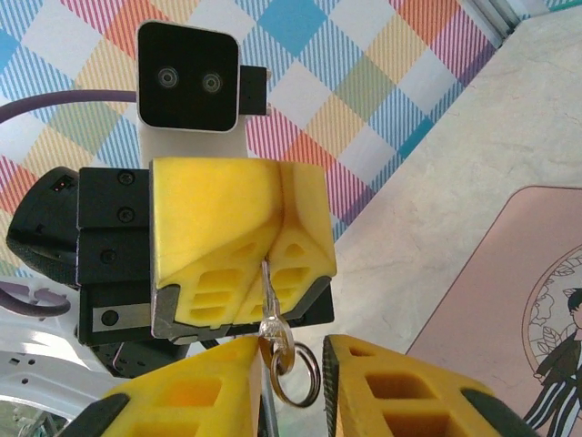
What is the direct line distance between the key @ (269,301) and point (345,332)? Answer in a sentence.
A straight line from the key @ (269,301) to point (345,332) would be 429 millimetres long.

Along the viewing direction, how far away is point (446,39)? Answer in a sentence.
Measured from the camera, point (446,39) is 649 millimetres away.

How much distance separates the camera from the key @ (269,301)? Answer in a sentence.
The key @ (269,301) lies at roughly 87 millimetres from the camera.

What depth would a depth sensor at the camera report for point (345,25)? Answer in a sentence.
Point (345,25) appears at a camera distance of 614 millimetres.

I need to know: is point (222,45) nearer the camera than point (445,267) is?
yes

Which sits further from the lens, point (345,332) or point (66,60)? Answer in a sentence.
Seen from the camera, of point (66,60) and point (345,332) the further one is point (66,60).

